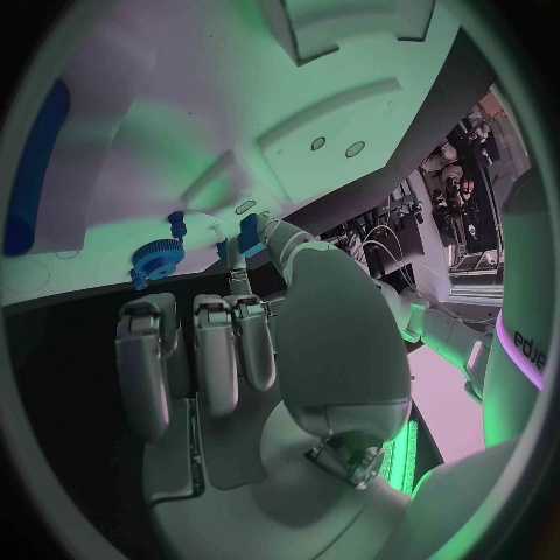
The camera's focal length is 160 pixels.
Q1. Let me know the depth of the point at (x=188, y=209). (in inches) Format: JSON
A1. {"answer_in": 4.8}

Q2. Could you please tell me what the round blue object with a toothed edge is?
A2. A blue gear

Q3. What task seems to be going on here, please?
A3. A robot hand appears to be handling small blue parts at a light-coloured work surface.

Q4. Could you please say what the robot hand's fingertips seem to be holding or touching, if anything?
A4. A small blue part

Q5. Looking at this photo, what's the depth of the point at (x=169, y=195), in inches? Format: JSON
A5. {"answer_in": 3.7}

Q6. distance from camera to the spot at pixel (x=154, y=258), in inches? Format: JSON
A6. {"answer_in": 5.4}

